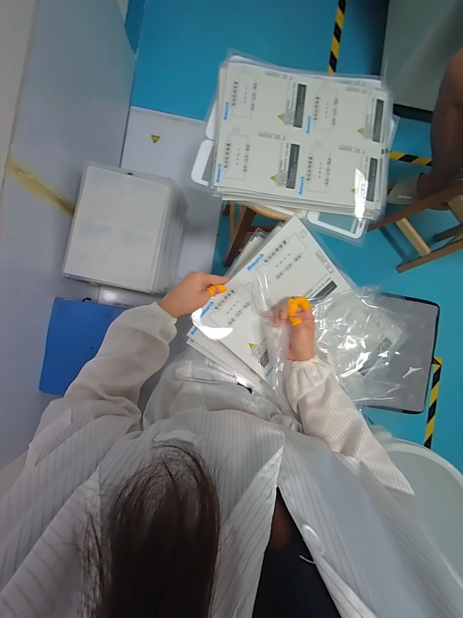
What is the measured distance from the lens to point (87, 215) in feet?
2.457

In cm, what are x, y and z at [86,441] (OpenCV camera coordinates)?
(-14.8, 13.4, 23.2)

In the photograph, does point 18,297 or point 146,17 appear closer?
point 18,297

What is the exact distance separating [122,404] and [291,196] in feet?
1.726

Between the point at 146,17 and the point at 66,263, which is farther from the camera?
the point at 146,17

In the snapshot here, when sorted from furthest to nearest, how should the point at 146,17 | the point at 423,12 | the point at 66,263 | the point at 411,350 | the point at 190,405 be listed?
the point at 146,17 > the point at 423,12 > the point at 66,263 > the point at 411,350 > the point at 190,405

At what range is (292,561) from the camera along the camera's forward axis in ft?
0.546

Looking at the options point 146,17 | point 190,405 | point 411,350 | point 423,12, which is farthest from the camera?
point 146,17

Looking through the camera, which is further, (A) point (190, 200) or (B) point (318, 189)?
(A) point (190, 200)

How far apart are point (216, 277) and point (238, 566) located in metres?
0.365

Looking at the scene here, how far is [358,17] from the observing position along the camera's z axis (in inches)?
44.20

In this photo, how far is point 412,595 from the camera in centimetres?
17.7

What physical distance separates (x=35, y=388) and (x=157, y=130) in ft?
4.118

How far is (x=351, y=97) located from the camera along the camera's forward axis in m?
0.515

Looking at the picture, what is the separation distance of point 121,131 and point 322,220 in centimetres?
109.9

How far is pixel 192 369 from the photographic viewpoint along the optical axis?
484 millimetres

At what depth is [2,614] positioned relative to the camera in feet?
0.366

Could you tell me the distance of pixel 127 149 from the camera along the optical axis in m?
1.101

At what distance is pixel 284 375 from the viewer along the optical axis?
1.487ft

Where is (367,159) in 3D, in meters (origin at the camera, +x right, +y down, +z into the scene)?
(0.307, -0.338, 0.515)

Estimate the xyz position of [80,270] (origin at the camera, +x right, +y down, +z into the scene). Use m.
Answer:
(-0.524, -0.133, 0.789)

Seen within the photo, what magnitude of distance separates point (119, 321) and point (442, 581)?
1.511 ft

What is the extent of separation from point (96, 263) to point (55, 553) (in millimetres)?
805
